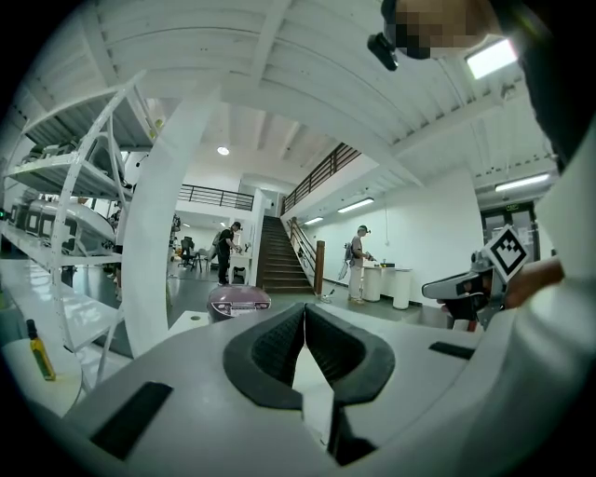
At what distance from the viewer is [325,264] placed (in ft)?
16.999

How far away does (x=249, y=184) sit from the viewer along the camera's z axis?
22.870ft

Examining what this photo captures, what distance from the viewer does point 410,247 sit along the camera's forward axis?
2.515 metres

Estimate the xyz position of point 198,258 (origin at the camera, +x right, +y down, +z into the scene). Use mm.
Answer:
(-3694, 792, 4343)

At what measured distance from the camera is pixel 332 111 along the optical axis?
133.1cm

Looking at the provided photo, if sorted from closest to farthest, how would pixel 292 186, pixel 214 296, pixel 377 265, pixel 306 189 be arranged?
1. pixel 214 296
2. pixel 377 265
3. pixel 306 189
4. pixel 292 186

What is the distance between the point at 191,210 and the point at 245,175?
321.6cm

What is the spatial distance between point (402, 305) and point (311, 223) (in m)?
4.356

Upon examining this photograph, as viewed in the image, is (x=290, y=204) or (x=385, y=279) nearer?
(x=385, y=279)

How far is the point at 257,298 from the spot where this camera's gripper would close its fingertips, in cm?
48.8

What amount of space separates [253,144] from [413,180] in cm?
718.9

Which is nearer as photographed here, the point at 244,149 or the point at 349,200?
the point at 349,200

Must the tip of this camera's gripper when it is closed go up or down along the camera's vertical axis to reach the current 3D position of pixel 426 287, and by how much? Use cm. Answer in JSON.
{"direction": "down", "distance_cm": 4.1}

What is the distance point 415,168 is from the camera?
205.2 centimetres

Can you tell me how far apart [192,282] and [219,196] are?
182.88 inches

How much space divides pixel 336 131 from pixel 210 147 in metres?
7.428

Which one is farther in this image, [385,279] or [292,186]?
[292,186]

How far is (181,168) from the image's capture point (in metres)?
0.786

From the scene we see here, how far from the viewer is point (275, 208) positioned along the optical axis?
299.93 inches

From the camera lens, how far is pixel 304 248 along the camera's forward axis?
451.4 centimetres

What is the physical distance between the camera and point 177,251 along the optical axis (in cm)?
460.4

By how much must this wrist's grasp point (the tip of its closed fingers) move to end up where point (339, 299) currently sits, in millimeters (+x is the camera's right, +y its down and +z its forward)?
(807, 1327, 2755)

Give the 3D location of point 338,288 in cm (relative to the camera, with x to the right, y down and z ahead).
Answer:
(106.0, 151.3, 388.4)

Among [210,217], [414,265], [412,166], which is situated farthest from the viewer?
[210,217]

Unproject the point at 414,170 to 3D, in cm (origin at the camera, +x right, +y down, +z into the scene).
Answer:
(209.5, -123.7, 205.4)

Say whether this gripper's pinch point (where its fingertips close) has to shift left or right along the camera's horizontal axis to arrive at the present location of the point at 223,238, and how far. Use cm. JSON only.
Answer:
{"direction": "left", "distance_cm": 186.3}

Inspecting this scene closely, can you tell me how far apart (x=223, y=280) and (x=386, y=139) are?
4335 mm
